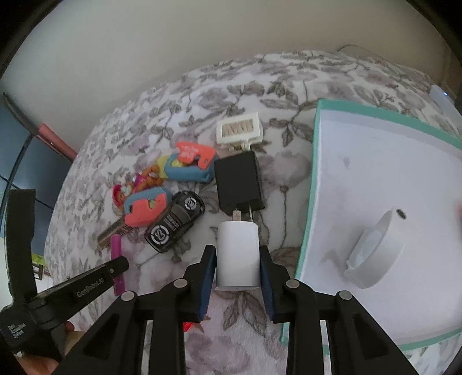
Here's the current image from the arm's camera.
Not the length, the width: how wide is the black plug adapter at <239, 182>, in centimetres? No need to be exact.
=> approximately 4 cm
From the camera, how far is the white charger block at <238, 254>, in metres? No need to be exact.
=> approximately 0.10 m
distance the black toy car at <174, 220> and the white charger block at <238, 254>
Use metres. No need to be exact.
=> approximately 0.09 m
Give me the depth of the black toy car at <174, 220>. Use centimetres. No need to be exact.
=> approximately 16 cm
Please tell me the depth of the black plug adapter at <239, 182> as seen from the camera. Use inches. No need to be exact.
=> approximately 6 in
